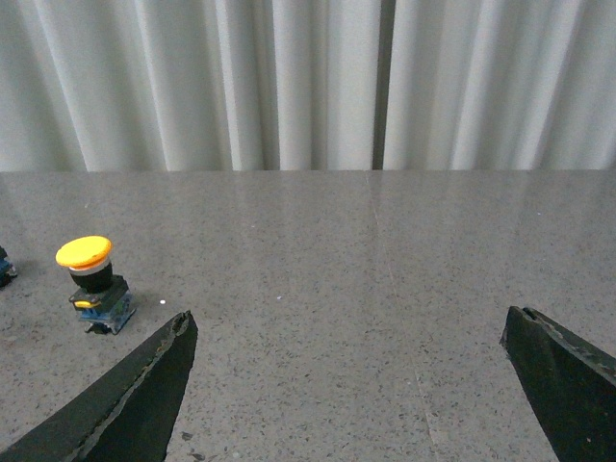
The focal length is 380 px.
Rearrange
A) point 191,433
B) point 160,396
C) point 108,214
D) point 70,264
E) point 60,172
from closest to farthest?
point 160,396 < point 191,433 < point 70,264 < point 108,214 < point 60,172

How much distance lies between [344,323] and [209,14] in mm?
520

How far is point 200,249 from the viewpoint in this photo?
438 millimetres

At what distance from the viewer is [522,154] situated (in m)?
0.664

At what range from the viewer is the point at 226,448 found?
9.31 inches

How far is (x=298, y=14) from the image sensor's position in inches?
22.21

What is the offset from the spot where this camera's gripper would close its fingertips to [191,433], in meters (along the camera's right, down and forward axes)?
(-0.083, 0.105, 0.145)

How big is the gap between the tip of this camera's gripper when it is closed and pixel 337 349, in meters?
0.216

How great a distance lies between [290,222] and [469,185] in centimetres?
29.5

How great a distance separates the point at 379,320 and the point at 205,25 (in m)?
0.534

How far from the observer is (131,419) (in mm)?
70

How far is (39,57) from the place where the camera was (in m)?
0.617

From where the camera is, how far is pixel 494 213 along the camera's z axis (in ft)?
1.672

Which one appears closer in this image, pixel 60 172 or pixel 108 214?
pixel 108 214

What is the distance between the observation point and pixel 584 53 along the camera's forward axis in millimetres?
590

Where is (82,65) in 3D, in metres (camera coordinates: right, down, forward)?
(-0.356, -0.268, 0.598)

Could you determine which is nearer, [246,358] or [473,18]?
[246,358]

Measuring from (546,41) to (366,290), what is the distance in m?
0.508

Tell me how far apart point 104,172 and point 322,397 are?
571 millimetres

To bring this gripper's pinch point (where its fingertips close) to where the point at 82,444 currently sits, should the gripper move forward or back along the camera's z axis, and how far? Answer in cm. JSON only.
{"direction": "back", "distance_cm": 4.2}

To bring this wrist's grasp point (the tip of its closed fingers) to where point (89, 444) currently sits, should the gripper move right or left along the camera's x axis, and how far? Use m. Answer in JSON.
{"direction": "left", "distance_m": 0.042}

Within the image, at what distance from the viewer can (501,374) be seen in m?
0.281

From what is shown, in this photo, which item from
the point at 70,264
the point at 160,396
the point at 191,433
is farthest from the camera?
the point at 70,264

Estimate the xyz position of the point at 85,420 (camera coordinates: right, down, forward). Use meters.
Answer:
(-0.037, 0.031, 0.063)

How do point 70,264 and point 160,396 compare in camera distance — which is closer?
point 160,396

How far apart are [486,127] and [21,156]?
813mm

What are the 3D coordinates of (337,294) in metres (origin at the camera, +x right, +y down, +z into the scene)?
(0.028, 0.056, 0.366)
